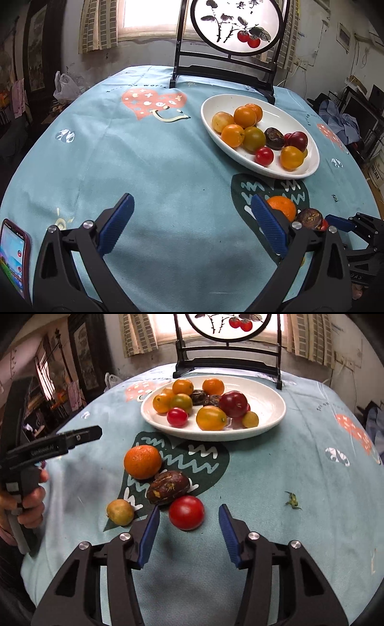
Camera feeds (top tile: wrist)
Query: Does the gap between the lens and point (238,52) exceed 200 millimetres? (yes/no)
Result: Yes.
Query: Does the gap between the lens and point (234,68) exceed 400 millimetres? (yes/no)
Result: Yes.
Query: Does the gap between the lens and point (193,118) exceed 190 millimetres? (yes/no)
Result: Yes.
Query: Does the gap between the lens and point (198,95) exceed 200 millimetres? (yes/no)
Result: Yes.
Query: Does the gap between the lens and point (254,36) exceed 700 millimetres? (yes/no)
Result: No.
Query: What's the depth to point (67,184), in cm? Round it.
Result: 14 centimetres.
